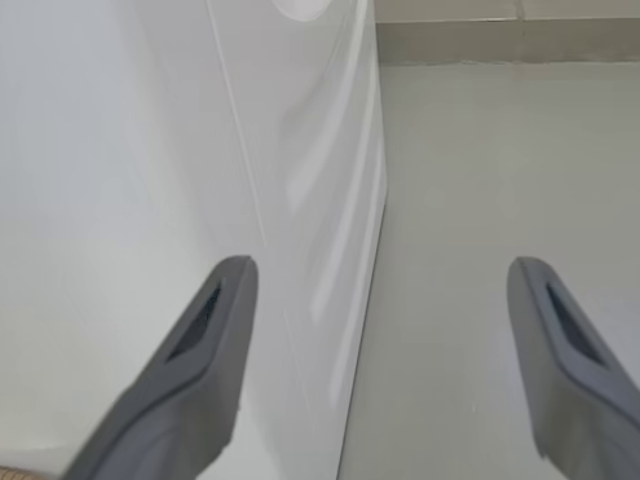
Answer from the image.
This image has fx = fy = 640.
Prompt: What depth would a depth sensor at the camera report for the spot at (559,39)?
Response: Along the camera's viewing axis, the spot at (559,39) is 97.3 cm out.

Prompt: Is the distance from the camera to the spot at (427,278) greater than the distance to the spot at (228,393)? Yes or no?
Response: yes

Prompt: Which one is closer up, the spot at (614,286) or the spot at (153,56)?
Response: Between the spot at (614,286) and the spot at (153,56), the lens is nearest to the spot at (153,56).

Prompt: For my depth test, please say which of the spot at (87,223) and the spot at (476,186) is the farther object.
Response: Between the spot at (87,223) and the spot at (476,186), the one lying at greater depth is the spot at (476,186).

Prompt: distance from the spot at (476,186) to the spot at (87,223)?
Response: distance from the spot at (476,186) to the spot at (87,223) is roughly 61.2 cm

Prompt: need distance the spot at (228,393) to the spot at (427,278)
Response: From the spot at (228,393) to the spot at (427,278) it is 59.5 cm.

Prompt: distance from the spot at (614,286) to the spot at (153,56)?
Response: The actual distance between the spot at (614,286) and the spot at (153,56) is close to 57.2 cm.

